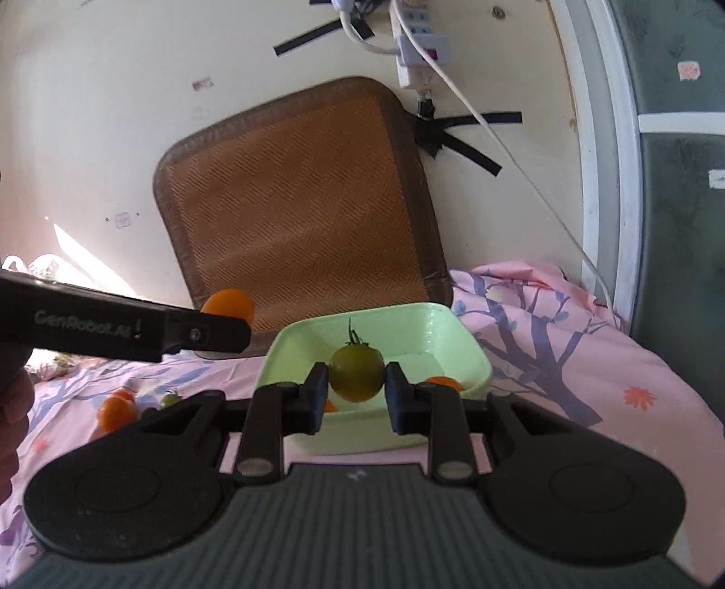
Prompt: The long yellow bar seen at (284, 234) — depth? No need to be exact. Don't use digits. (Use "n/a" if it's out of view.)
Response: n/a

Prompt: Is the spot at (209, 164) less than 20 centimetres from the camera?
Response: No

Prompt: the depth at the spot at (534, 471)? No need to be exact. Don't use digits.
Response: Five centimetres

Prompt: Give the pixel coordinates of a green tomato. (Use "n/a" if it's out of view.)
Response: (356, 371)

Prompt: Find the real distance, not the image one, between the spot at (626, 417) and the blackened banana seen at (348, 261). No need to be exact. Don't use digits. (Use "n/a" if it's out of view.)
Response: n/a

